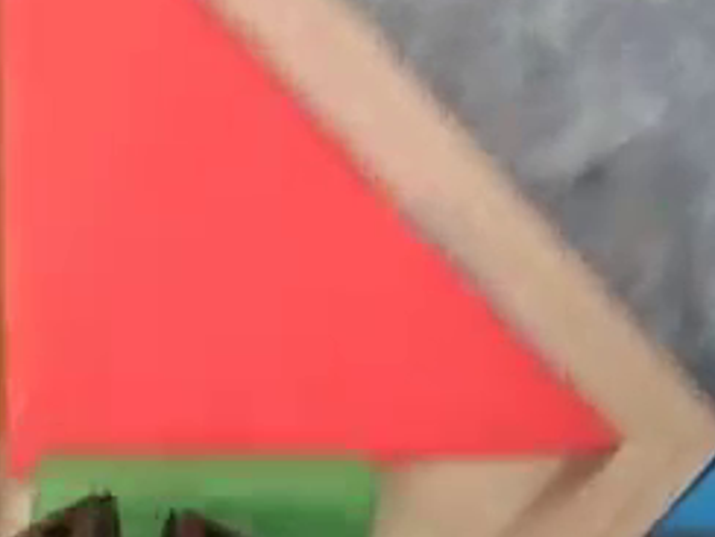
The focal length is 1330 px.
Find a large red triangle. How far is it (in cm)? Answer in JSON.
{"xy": [215, 289], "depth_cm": 14.4}
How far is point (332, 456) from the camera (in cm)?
14.8
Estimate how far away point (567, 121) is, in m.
0.161
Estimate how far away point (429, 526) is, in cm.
15.9
